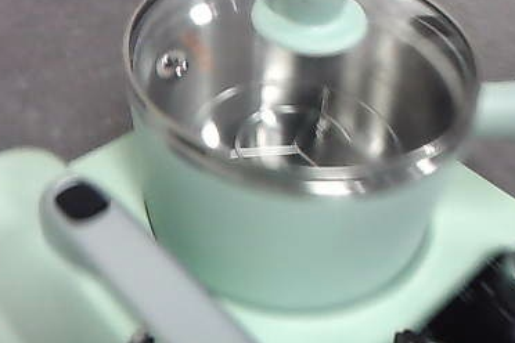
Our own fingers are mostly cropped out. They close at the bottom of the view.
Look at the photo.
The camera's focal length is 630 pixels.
If the end effector should aim straight at the mint-green knob, what in-plane move is needed, in cm? A rough figure will do. Return JSON. Count right and up as positive.
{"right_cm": 1, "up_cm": 5}
What's the forward offset of the mint-green knob from the fingertips along the tool axis, in cm? A rough figure will do. Return JSON.
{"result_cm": 15}
